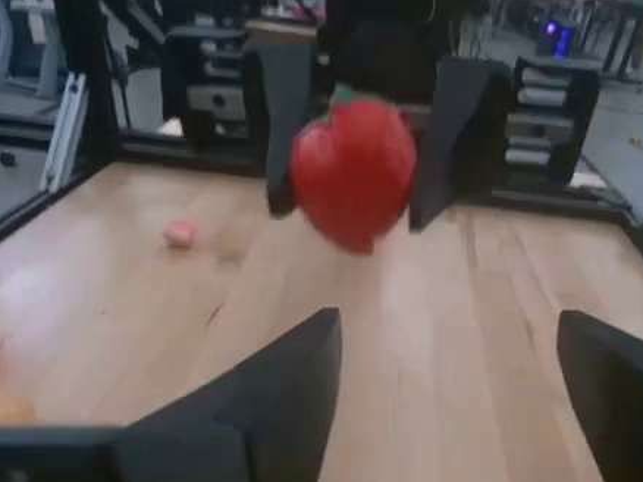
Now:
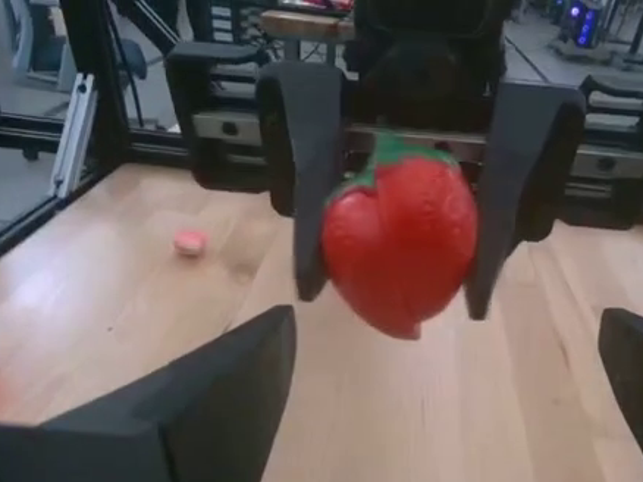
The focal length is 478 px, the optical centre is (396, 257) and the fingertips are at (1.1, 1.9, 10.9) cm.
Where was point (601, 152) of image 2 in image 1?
[532, 119]
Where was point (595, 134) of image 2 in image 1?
[530, 108]
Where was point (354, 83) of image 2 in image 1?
[325, 66]
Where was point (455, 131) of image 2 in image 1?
[409, 103]
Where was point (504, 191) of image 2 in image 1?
[440, 144]
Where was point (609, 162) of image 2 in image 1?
[540, 129]
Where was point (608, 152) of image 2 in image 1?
[538, 119]
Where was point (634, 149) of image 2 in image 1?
[560, 117]
